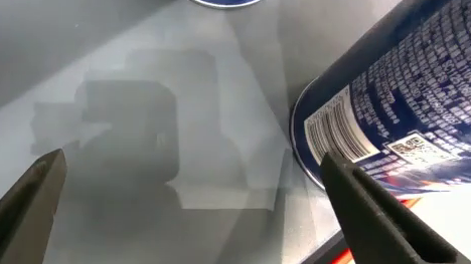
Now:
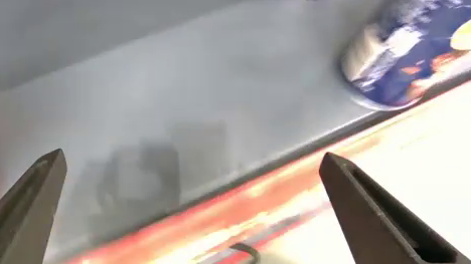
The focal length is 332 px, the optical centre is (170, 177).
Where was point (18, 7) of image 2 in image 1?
out of view
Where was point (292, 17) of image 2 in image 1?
[203, 50]
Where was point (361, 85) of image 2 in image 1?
hidden
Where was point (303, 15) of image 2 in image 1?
[220, 43]
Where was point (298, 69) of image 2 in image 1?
[225, 152]
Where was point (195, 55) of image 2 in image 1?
hidden
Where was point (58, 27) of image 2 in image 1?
out of view
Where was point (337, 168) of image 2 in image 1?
on the gripper
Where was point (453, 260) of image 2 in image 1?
on the gripper
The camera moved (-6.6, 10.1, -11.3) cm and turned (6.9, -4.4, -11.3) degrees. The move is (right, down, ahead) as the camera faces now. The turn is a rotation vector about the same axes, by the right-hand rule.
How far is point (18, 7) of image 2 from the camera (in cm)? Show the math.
In image 1: out of view, so can't triangulate
Estimated depth ≈ 29.5 cm
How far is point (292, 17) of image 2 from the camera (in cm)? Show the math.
In image 1: (203, 50)
Lens distortion: small
Corrected for the turn = (203, 50) rotated by (-6.9, 4.4, 11.3) degrees = (247, 104)
Disparity in y = 104 - 17 = 87 px
Pixels from centre = 104 - 177 = -73 px
Depth = (focal length * move down - pixels from centre * move ahead) / disparity = (332 * 10.1 - (-73) * (-11.3)) / 87 = (3353.2 - 824.9) / 87 = 2528.3 / 87 = 29.1 cm
